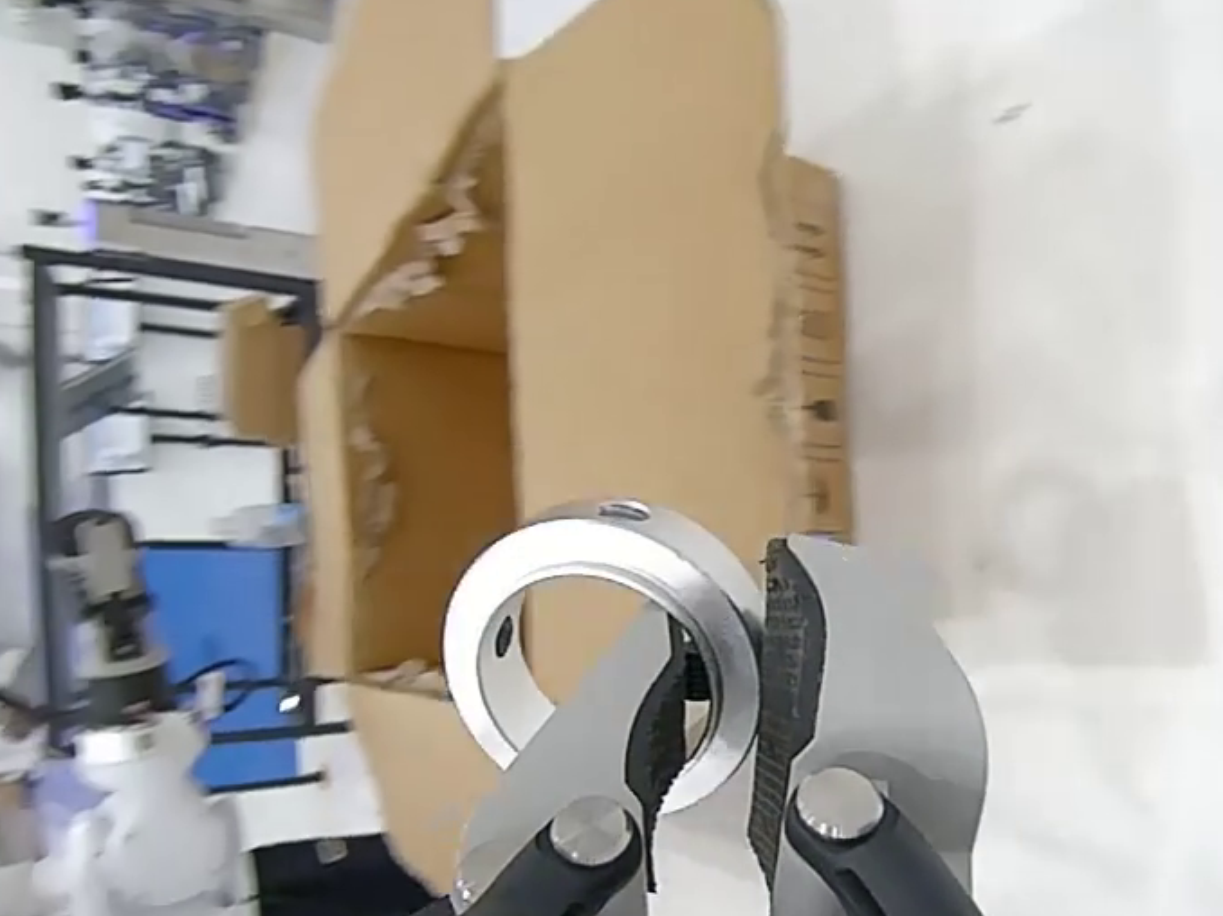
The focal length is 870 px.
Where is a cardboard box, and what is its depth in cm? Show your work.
Pixel: (258, 350)
Edges: (261, 298), (261, 440)
Size in pixels = 440 - 298 = 142 px
True size ≈ 22.8 cm
Depth = focal length * true size / size in pixels = 870 * 22.8 / 142 = 139.7 cm
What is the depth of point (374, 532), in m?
0.553
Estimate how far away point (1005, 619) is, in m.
0.333
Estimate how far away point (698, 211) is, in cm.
23.9
